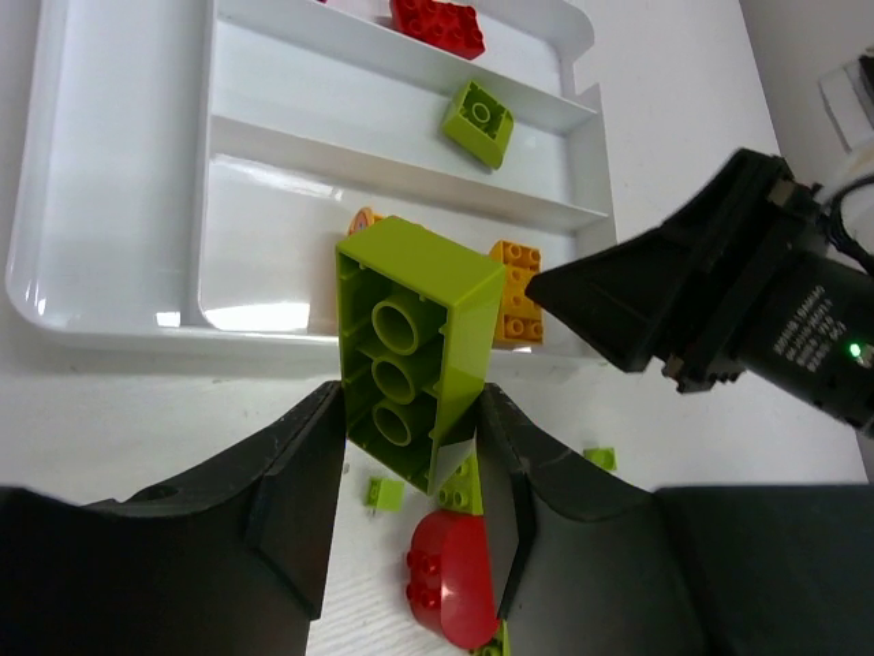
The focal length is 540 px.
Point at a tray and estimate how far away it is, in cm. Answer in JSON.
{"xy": [123, 258], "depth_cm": 24.0}
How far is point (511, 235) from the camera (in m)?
0.36
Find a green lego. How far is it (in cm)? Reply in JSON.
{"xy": [417, 294], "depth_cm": 11.2}
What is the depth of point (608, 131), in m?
0.44
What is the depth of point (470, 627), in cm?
26.4
